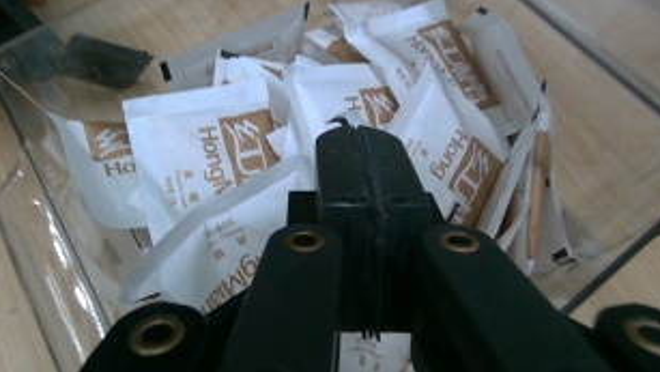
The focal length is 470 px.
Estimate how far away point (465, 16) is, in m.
0.179
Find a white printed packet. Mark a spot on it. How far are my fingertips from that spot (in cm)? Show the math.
Where the fingertips would meet: at (352, 162), depth ≈ 11.2 cm
White printed packet: at (201, 130), depth ≈ 15.9 cm
Forward = object depth - fingertip depth = 15.9 - 11.2 = 4.7 cm
Right of the fingertips ≈ -4.8 cm
Down from the fingertips ≈ -0.8 cm
Total distance = √(forward² + right² + down²) = √(4.7² + (-4.8)² + (-0.8)²) = 6.8 cm
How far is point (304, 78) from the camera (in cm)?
16.6
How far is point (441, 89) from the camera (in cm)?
16.7
